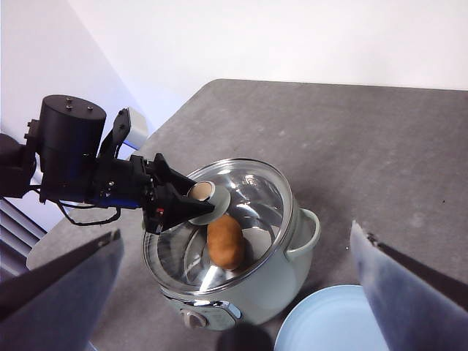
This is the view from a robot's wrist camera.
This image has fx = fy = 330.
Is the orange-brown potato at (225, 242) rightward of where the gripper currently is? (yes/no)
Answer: no
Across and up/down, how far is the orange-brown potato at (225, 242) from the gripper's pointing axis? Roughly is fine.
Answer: The gripper should go 1 inch to the left and 8 inches down.
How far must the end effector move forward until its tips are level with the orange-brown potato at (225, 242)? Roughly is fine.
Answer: 12 inches in the pointing direction.
